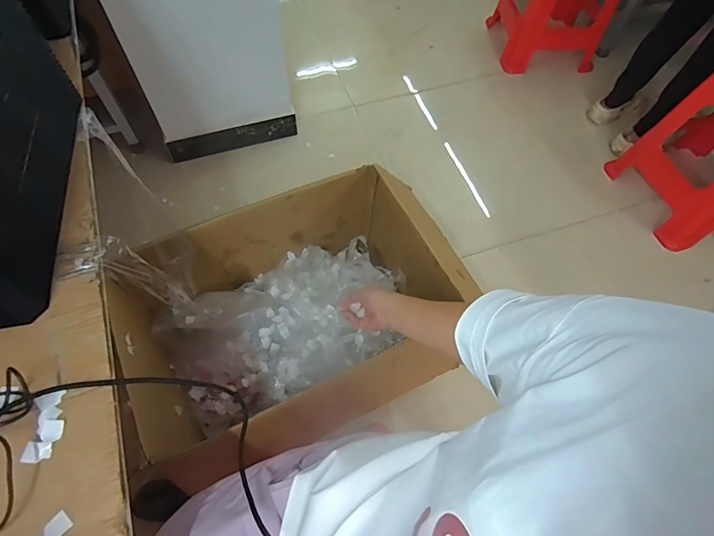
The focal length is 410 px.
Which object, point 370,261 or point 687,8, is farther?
point 687,8

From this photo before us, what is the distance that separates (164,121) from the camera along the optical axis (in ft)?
4.24

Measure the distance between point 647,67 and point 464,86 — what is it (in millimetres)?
642

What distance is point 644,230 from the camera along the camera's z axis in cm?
132.7

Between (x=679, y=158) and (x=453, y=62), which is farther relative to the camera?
(x=453, y=62)

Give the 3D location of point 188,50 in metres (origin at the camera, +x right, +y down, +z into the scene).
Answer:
(-0.480, -0.618, 1.141)

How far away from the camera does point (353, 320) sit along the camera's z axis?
71.7 centimetres

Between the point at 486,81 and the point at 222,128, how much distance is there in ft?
3.60

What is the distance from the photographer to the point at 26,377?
0.41m

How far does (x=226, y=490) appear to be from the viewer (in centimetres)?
50.1

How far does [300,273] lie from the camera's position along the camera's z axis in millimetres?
1037

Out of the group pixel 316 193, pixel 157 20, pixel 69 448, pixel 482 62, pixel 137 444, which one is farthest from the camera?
pixel 482 62

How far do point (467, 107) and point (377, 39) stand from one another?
1.759 ft

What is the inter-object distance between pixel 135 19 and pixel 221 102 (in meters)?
0.33

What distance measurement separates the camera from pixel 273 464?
52.3cm

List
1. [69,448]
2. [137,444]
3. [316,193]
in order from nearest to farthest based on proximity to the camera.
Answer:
[69,448] → [137,444] → [316,193]

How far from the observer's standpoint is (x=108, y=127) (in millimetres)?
1295

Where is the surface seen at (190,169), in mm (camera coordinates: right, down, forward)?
(-571, -337, 1374)

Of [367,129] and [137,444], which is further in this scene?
[367,129]

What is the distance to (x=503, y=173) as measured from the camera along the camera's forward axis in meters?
1.81

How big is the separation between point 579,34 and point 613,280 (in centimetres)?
99.1

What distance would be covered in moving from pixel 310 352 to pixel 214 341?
25.6cm

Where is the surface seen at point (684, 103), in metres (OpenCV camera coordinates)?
(0.961, -0.483, 1.227)
